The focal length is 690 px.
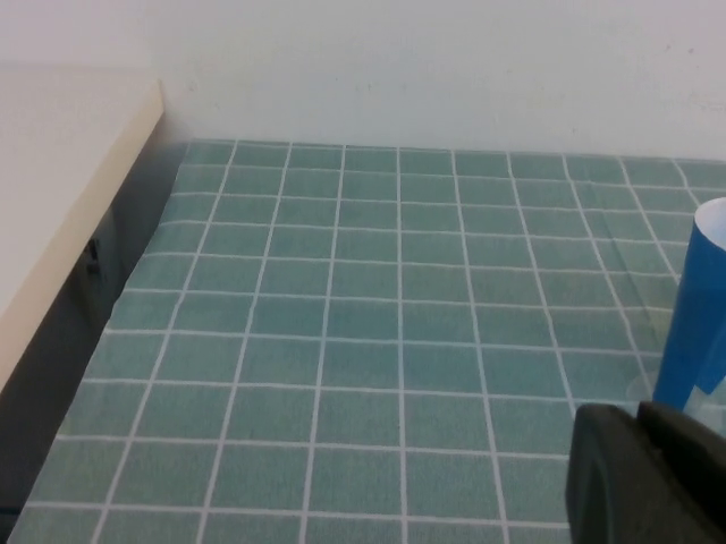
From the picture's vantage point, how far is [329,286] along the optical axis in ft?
1.513

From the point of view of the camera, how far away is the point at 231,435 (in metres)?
0.362

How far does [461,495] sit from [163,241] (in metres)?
0.277

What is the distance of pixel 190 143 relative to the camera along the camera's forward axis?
0.614 meters

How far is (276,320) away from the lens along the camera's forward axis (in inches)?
17.06

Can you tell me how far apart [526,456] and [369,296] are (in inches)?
5.85

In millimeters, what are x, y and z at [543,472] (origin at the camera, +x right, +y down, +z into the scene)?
(91, 98, 353)

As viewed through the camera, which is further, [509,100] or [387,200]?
[509,100]

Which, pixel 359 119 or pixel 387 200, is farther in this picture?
pixel 359 119

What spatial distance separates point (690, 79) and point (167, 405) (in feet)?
1.578

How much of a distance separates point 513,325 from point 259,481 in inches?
7.39

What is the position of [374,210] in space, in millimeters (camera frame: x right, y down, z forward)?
(7, -55, 534)

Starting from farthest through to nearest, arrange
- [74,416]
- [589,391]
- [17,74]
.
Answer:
[17,74] > [589,391] > [74,416]

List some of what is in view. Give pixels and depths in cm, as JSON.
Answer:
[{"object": "dark-blue cone cup", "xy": [697, 313], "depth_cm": 33.0}]

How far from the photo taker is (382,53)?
22.17 inches

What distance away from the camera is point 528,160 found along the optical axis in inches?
23.66

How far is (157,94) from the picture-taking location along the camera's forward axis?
0.585 metres

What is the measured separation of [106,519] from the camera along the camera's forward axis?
32.3 centimetres
